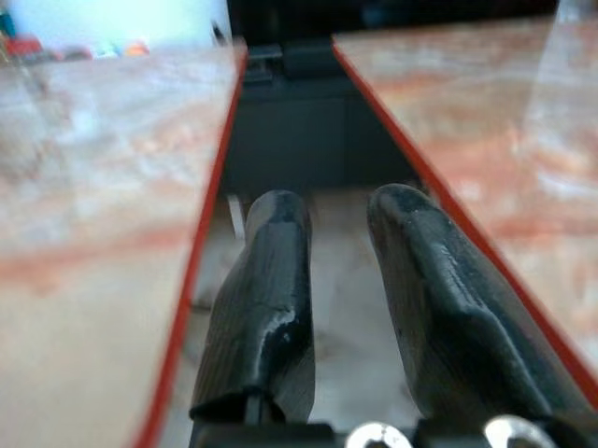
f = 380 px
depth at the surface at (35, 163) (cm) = 36.9
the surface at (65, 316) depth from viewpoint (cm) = 19.5
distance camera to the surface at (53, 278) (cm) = 22.1
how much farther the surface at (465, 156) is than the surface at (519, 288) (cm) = 13.0
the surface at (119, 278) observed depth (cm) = 21.7
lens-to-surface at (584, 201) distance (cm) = 26.1
